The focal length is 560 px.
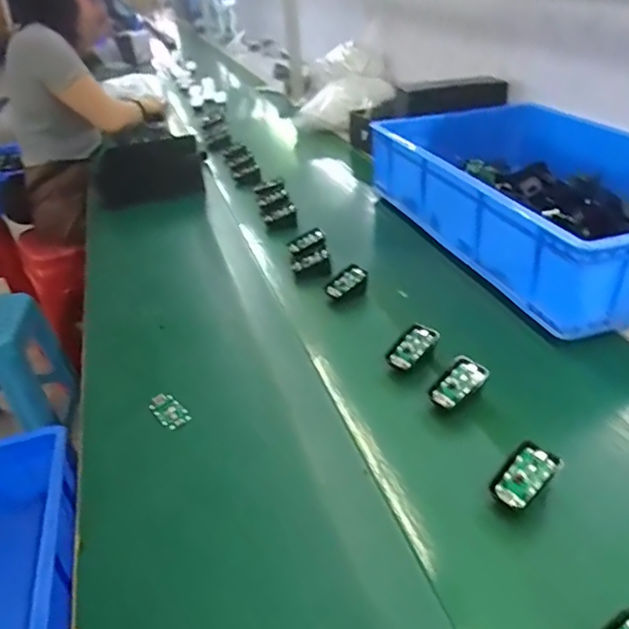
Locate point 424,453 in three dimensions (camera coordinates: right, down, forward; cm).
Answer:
(13.0, 16.4, 66.9)

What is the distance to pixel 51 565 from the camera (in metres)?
0.781

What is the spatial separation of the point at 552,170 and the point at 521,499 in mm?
934

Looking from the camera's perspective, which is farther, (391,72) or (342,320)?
(391,72)

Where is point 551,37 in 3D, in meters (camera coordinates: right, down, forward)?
(0.583, -0.683, 1.386)

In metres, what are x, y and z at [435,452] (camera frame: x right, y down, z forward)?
(0.144, 0.163, 0.667)

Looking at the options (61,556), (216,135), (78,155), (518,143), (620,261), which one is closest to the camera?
(620,261)

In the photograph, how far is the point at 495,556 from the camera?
0.616 meters

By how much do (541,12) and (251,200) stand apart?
841 millimetres

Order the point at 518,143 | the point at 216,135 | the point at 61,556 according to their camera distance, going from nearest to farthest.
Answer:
1. the point at 61,556
2. the point at 518,143
3. the point at 216,135

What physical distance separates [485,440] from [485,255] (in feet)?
1.073

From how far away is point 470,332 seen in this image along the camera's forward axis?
71.5 cm

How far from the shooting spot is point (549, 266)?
0.729 m

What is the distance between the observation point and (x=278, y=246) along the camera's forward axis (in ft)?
3.478

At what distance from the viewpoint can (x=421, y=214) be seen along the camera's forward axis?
1.052 m

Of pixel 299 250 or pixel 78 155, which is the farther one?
pixel 78 155

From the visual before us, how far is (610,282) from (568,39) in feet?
3.186

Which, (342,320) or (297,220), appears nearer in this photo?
(342,320)

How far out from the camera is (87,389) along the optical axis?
30.75 inches

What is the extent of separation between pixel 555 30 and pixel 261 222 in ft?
2.935

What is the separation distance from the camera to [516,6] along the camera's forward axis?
4.432 ft

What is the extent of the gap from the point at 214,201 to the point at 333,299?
0.599 m

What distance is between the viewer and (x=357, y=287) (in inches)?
34.58
